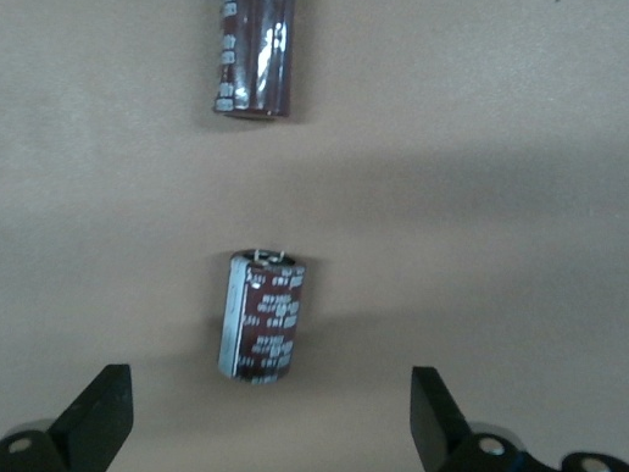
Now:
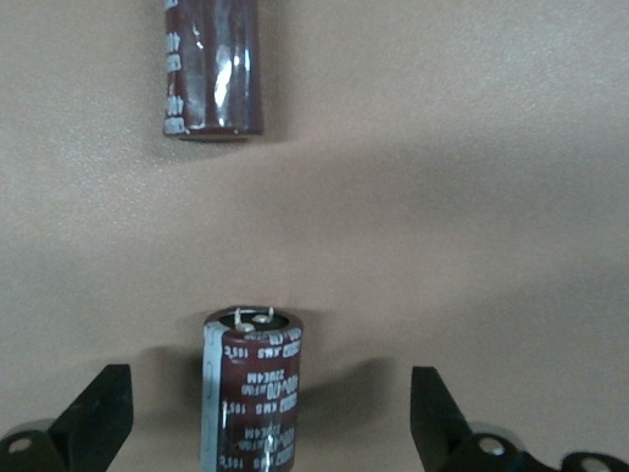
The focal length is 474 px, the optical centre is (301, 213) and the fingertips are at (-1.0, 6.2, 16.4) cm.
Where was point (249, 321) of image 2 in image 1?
[265, 259]
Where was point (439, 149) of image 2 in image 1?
[422, 140]
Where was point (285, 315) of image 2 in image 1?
[293, 258]
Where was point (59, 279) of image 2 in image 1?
[115, 217]
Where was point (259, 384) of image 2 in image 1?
[270, 304]
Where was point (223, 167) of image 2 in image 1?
[253, 139]
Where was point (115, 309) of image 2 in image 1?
[157, 244]
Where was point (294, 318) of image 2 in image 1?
[299, 261]
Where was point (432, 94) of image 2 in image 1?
[420, 97]
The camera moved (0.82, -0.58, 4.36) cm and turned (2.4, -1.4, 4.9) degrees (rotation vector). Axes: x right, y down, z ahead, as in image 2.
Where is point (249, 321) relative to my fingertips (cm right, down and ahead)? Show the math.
Same point in image 1: (265, 259)
Lens distortion: small
With the camera's turn undone = (265, 259) rotated by (-2.4, 1.4, -4.9) degrees = (281, 281)
Parallax in y = 281 - 321 = -40 px
Pixels from centre = 281 - 213 = 68 px
Depth = (focal length * move down - pixels from centre * move ahead) / parallax = (474 * (-0.58) - 68 * 4.36) / (-40) = (-274.92 - 296.48) / (-40) = -571.4 / (-40) = 14.3 cm
Right of the camera = (x - centre x) * depth / focal length = (249 - 301) * 14.3 / 474 = -1.6 cm
Down from the camera = (y - centre y) * depth / focal length = (321 - 213) * 14.3 / 474 = 3.3 cm
From the fingertips = (right, down, depth) - fingertips = (-1.6, 3.3, 14.3) - (-1.0, 6.2, 16.4) = (-0.6, -2.9, -2.1) cm
Between the fingers? no
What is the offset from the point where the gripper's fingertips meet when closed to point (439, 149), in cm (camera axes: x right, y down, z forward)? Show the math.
Same point in image 1: (422, 140)
Lens distortion: small
With the camera's turn undone = (422, 140) rotated by (-2.4, 1.4, -4.9) degrees = (428, 149)
Parallax in x = 428 - 439 = -11 px
Pixels from centre = 428 - 301 = 127 px
Depth = (focal length * move right - pixels from centre * move ahead) / parallax = (474 * 0.82 - 127 * 4.36) / (-11) = (388.68 - 553.72) / (-11) = -165.04 / (-11) = 15.0 cm
Right of the camera = (x - centre x) * depth / focal length = (439 - 301) * 15.0 / 474 = 4.4 cm
Down from the camera = (y - centre y) * depth / focal length = (149 - 213) * 15.0 / 474 = -2.0 cm
From the fingertips = (right, down, depth) - fingertips = (4.4, -2.0, 15.0) - (-1.0, 6.2, 16.4) = (5.4, -8.2, -1.4) cm
Between the fingers? no
